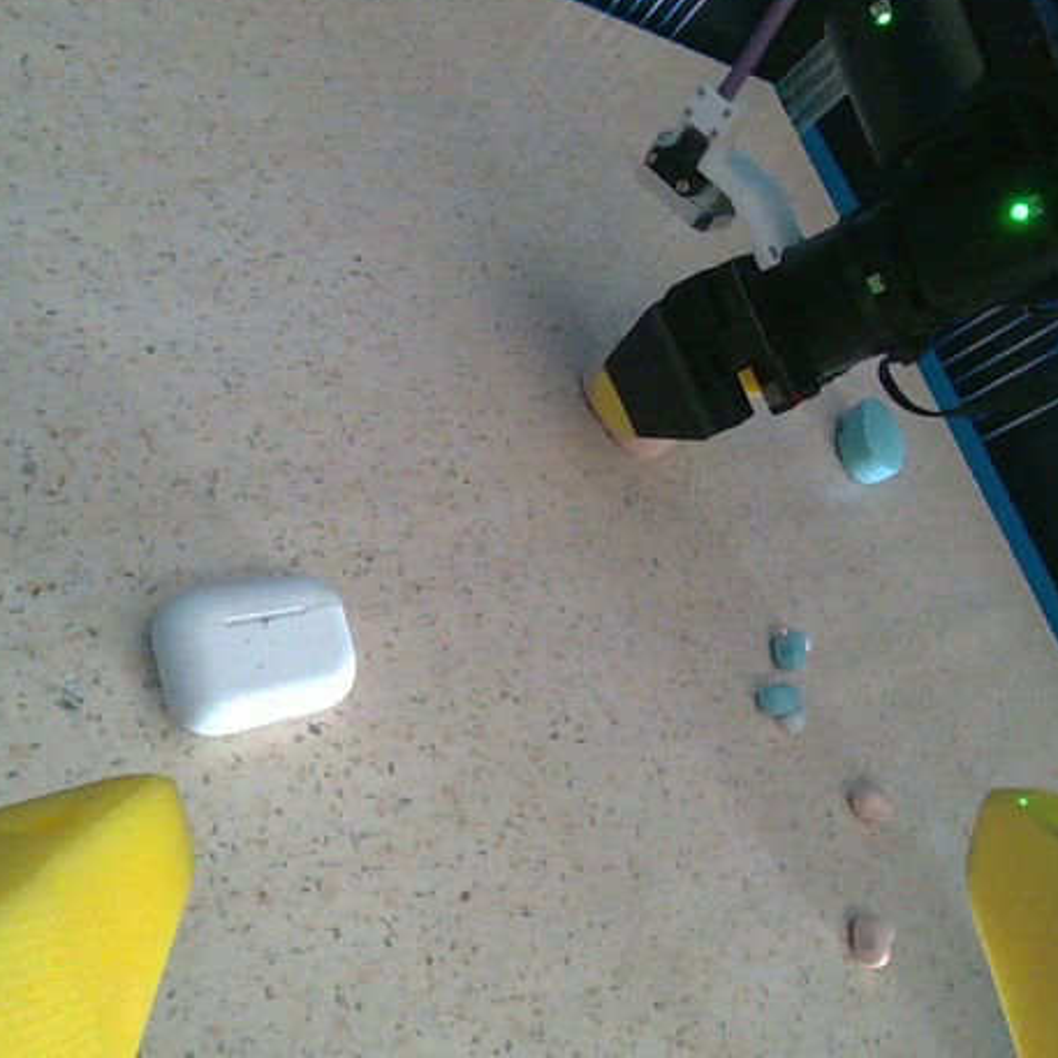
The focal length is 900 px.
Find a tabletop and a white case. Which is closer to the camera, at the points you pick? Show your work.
Tabletop: pixel (288, 225), depth ≈ 37.8 cm
White case: pixel (251, 654), depth ≈ 26.6 cm
Comparison: 26.6 < 37.8
Closer to the camera: white case
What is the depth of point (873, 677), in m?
0.496
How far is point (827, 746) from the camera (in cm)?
44.5
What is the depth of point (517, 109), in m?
0.526
